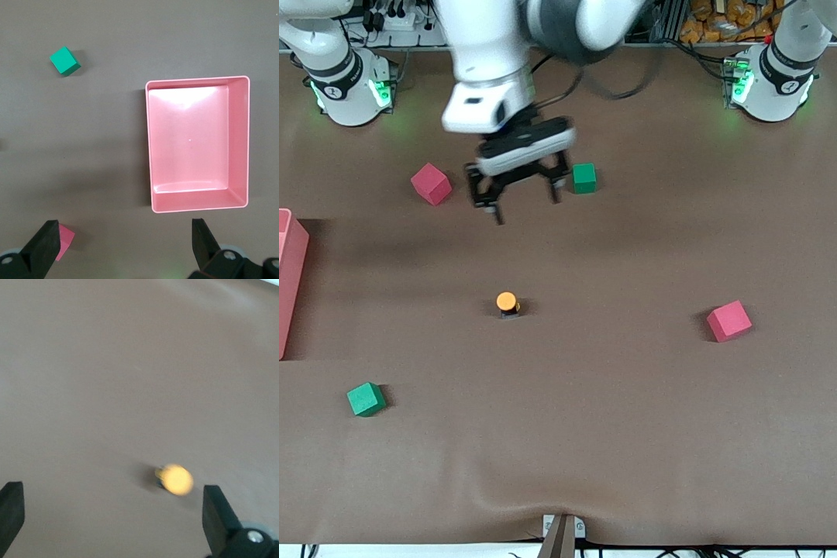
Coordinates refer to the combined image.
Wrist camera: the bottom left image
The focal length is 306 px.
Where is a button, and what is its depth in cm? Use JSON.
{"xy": [174, 479], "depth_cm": 41.2}
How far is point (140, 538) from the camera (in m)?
0.476
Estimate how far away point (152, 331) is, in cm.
58.3
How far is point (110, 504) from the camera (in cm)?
48.8
